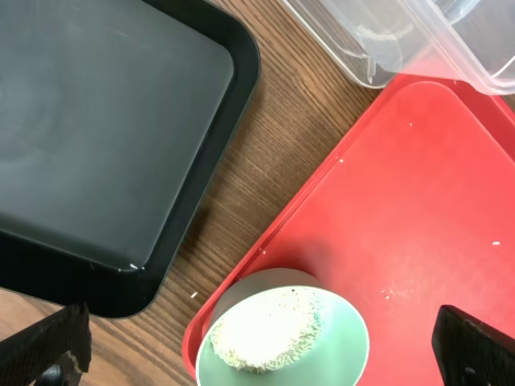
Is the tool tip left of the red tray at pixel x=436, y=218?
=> yep
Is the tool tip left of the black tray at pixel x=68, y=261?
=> nope
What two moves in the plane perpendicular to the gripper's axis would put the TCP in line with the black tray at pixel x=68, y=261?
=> left 5.1 in, down 2.7 in
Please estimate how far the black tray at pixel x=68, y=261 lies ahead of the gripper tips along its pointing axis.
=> approximately 4.7 in
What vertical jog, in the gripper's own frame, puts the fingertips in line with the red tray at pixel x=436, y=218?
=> down 2.5 in
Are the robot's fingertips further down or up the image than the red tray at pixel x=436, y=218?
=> down
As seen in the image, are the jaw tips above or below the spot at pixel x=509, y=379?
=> above
